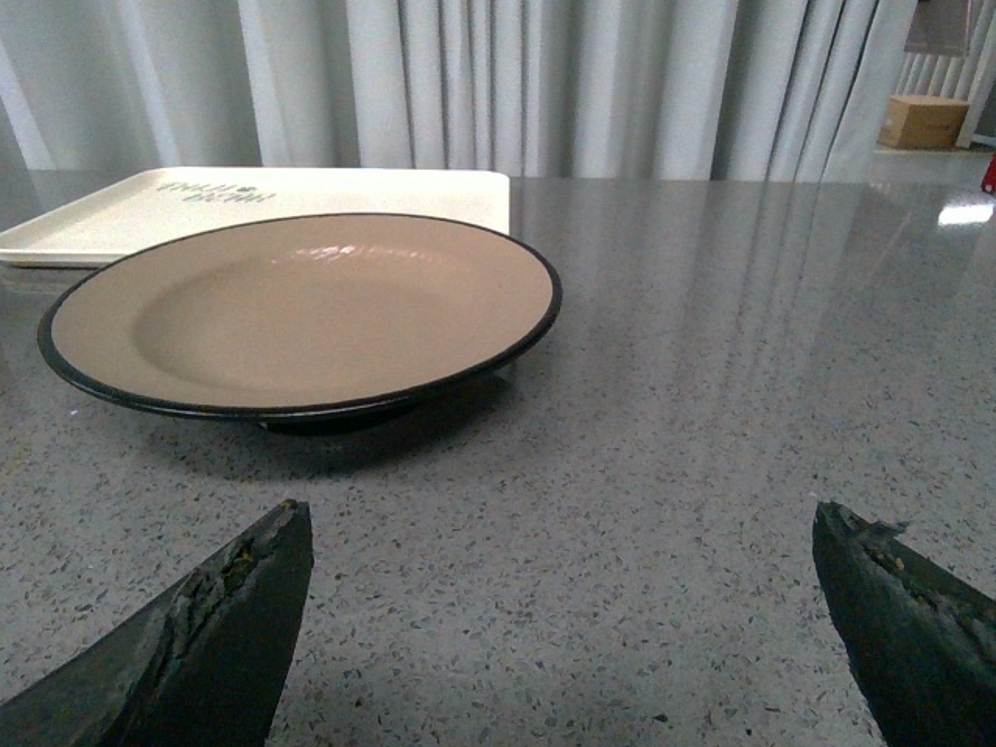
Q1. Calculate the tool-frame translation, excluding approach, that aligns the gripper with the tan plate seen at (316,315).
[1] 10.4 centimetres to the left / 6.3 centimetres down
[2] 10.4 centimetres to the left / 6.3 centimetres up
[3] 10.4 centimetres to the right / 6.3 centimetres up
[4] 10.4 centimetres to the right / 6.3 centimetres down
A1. 1

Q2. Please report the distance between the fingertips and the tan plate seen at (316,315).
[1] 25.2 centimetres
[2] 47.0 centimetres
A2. 1

